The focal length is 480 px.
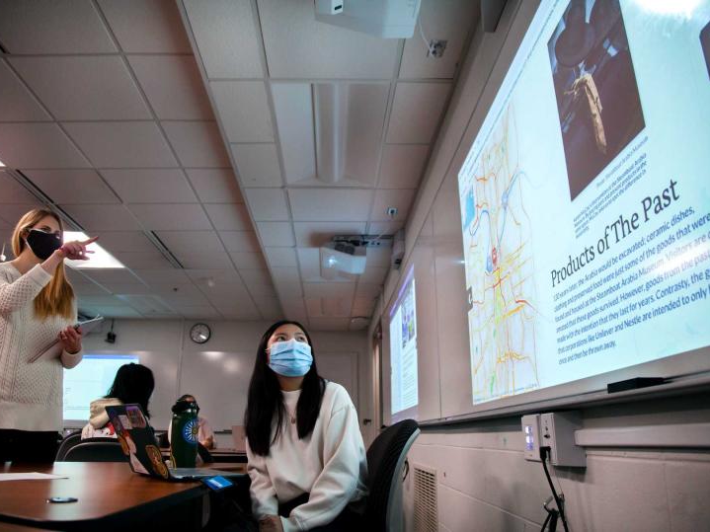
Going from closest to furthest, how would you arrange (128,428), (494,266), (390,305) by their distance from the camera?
(128,428)
(494,266)
(390,305)

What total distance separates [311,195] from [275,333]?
1.95m

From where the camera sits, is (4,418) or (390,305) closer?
(4,418)

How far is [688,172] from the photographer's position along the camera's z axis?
765 mm

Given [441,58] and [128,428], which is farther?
[441,58]

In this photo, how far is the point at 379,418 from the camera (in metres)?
6.32

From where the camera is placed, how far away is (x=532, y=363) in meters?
1.34

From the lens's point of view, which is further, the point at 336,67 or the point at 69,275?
the point at 69,275

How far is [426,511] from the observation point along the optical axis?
2.88m

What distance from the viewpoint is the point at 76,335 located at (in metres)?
1.39

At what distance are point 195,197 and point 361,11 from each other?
2.37m

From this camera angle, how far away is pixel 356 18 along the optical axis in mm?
1851

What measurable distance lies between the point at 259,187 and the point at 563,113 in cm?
257

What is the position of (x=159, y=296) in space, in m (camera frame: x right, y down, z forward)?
(-2.58, 0.40, 6.33)

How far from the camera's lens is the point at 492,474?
1.79 meters

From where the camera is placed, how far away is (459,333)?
220 cm

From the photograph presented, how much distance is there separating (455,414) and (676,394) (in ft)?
5.10

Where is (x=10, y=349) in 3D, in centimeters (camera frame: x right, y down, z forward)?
(-93, 23, 129)

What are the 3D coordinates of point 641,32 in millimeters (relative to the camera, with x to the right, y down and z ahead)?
(525, -430, 890)

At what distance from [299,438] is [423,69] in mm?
1815

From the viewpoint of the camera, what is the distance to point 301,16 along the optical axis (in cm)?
208

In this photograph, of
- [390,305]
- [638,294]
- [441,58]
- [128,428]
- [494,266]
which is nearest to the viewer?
[638,294]

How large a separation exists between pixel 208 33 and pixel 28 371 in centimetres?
161
